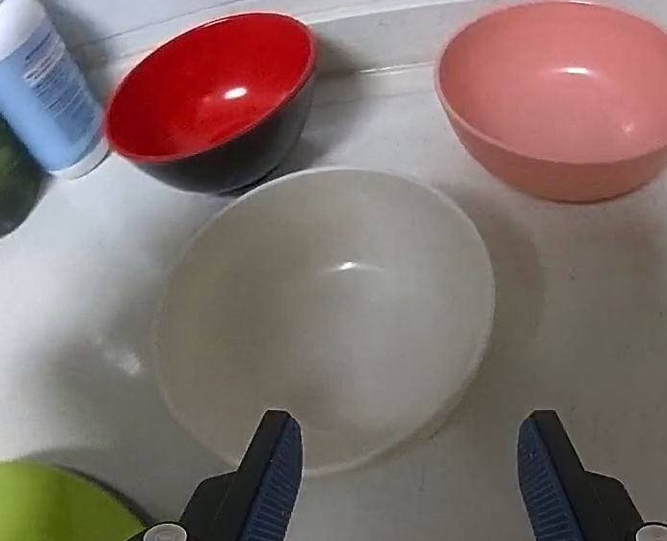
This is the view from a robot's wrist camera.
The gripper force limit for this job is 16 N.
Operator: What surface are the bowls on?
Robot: They are on a whitish, slightly glossy countertop.
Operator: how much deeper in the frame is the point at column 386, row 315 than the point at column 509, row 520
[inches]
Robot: Around 2.4 inches deeper.
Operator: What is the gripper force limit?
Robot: The gripper force limit is 16 N.
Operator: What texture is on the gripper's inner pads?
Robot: The pads have fine parallel ridges.
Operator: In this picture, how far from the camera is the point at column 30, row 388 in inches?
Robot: Around 11.5 inches.
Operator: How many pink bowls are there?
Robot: There is one pink bowl.
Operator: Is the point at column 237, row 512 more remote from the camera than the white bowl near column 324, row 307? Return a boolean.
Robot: False
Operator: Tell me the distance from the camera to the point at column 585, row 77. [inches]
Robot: I'd say 11.3 inches.
